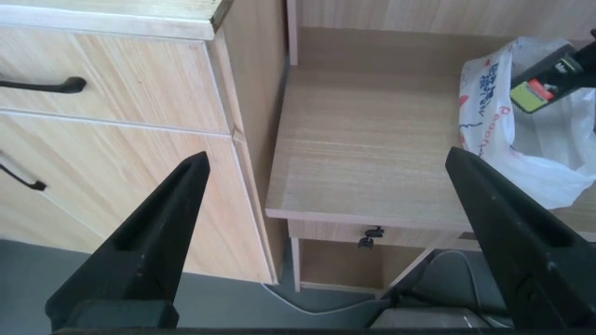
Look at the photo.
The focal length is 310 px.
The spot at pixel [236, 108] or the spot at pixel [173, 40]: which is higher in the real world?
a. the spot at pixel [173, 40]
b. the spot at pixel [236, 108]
a
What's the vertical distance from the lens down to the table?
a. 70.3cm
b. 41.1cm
b
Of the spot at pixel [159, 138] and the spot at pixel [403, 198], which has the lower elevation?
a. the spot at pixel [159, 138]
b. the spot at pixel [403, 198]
b
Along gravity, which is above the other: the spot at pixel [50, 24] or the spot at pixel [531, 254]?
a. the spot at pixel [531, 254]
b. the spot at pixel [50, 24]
a
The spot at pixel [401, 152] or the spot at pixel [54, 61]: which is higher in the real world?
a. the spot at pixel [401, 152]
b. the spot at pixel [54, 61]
b
